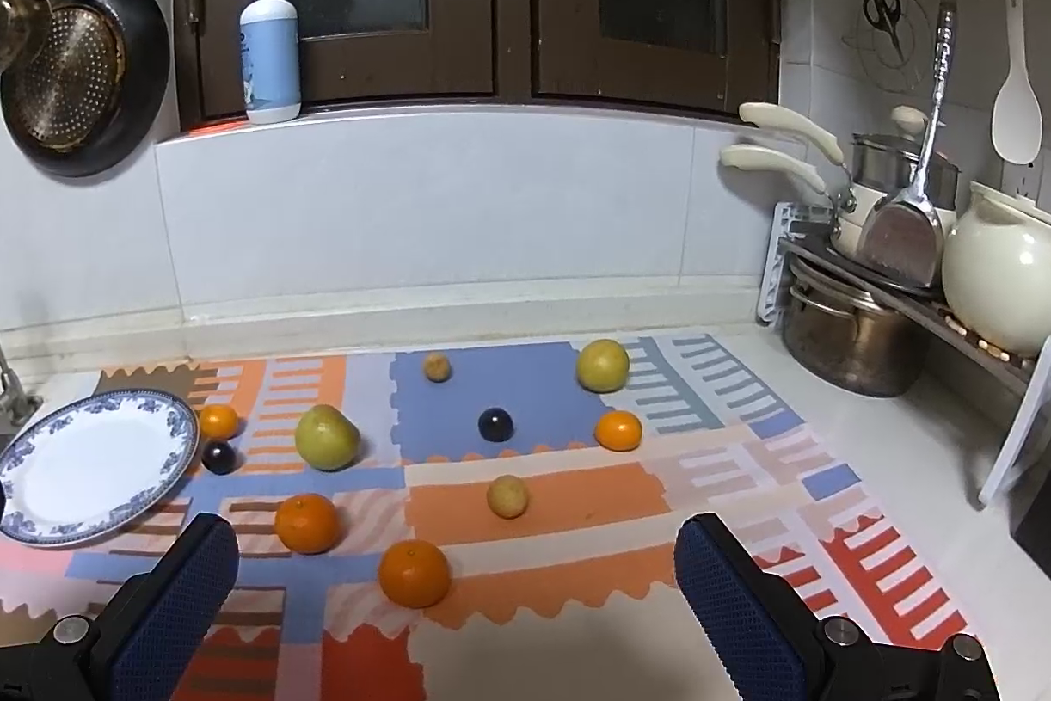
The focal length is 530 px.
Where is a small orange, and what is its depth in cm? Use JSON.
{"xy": [413, 572], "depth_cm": 27.3}
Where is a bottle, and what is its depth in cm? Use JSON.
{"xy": [269, 21], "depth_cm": 41.9}
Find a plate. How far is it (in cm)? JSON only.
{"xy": [107, 456], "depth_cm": 39.1}
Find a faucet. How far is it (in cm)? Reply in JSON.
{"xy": [11, 397], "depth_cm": 44.5}
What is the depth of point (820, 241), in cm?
51.7
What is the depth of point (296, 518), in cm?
30.8
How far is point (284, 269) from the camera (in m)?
0.54
